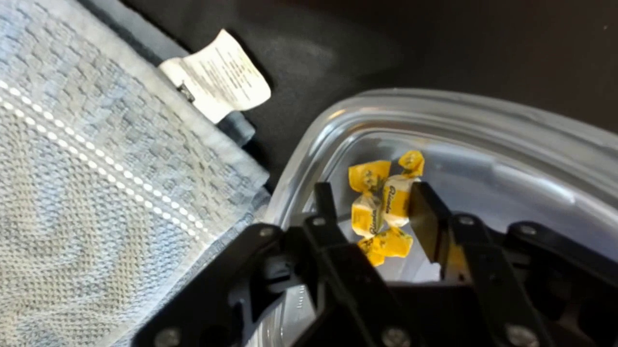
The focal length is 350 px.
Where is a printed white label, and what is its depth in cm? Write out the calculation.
Position in the image: (222, 77)
Endpoints: (192, 97), (248, 56)
Apparent size = √((248 - 192)² + (97 - 56)²) = 69 px
Actual size ≈ 3.1 cm
Distance from the camera = focal length · actual size / apparent size = 350 · 3.1 / 69 = 15.7 cm
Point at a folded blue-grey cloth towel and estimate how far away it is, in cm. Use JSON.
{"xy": [96, 193], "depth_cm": 18.6}
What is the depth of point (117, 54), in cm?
15.2
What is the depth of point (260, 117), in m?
0.18
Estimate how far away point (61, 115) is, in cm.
16.8
